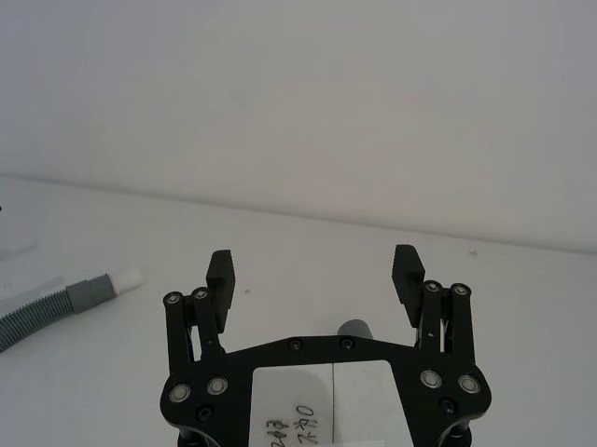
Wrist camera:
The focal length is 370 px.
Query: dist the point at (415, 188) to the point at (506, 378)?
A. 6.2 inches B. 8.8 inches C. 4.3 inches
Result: B
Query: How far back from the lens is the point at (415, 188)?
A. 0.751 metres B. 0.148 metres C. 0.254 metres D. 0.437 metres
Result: D
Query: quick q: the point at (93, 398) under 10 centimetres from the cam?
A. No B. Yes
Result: A
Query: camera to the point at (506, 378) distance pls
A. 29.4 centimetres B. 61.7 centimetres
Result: A
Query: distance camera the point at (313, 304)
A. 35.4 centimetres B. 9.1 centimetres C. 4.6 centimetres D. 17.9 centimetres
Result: A
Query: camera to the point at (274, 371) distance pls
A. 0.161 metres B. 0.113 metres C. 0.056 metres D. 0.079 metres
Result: B
